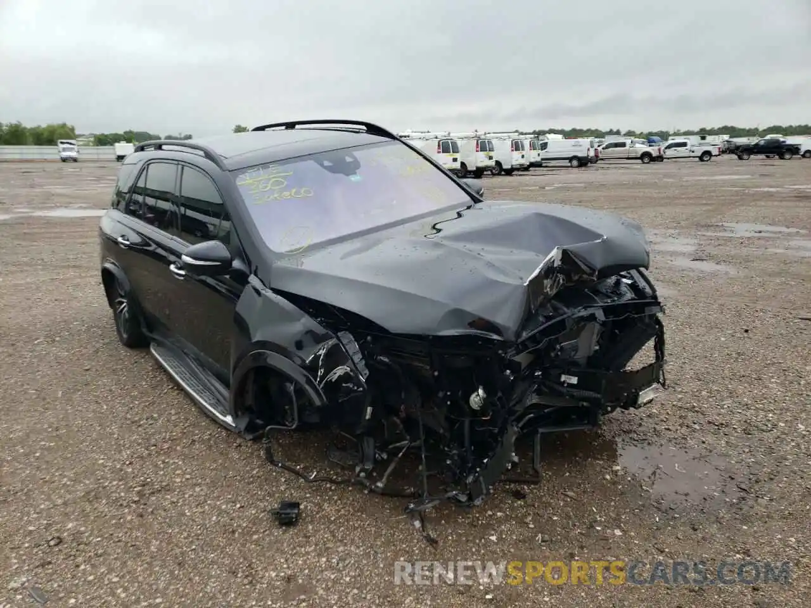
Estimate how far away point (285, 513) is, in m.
2.984
